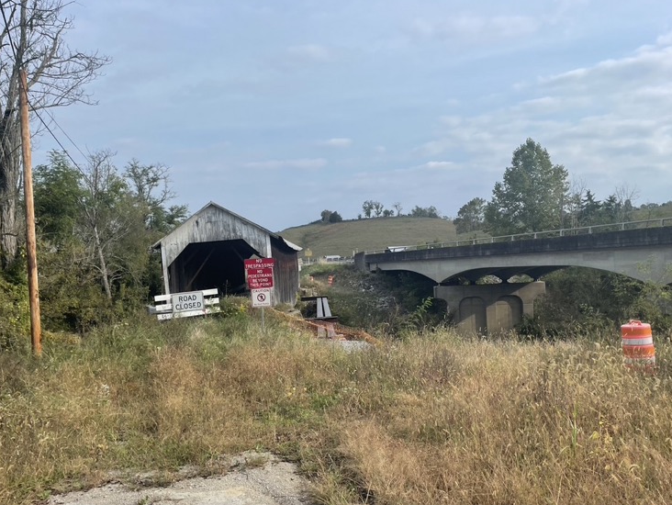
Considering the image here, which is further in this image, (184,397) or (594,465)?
(184,397)

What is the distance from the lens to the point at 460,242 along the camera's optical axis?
4588 centimetres

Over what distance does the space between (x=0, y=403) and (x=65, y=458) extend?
1.43m

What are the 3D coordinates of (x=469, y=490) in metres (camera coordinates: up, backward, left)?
(-1.77, -4.01, -0.99)

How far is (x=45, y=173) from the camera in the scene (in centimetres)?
2473

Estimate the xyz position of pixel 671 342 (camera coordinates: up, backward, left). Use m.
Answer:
(-1.24, -7.43, -4.63)

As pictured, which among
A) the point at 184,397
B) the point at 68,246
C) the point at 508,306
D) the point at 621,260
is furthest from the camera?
the point at 508,306

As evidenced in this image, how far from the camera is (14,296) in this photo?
14041mm

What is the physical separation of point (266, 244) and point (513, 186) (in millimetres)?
35267

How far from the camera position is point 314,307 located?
3394 centimetres

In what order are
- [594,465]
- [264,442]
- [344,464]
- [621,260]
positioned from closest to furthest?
1. [594,465]
2. [344,464]
3. [264,442]
4. [621,260]

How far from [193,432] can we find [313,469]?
1656 millimetres

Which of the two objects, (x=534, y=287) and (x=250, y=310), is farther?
(x=534, y=287)

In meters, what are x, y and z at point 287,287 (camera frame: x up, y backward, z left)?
(-2.10, -32.49, 2.84)

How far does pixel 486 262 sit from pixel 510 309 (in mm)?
6659

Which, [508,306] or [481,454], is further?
[508,306]

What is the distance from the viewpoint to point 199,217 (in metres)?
27.4

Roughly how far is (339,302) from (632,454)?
124ft

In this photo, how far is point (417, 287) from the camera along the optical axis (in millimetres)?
48060

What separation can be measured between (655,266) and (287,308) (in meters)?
18.1

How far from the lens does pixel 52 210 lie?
23.7m

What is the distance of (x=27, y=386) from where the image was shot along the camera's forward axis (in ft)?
24.3

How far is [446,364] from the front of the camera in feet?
26.0
